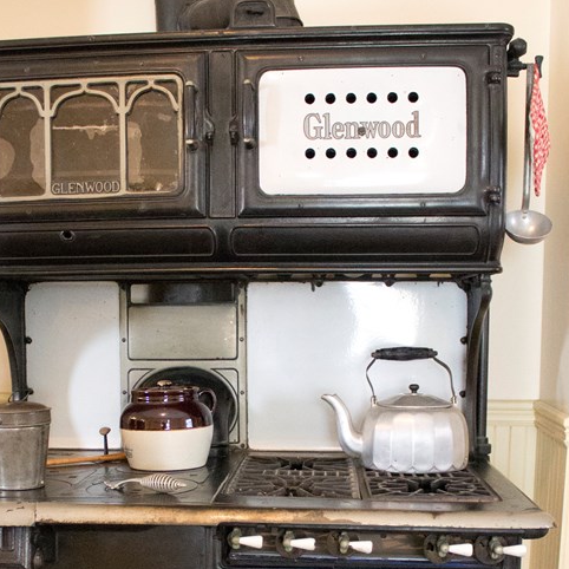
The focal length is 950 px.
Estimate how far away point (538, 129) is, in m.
2.084
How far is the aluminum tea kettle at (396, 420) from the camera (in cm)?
203.9
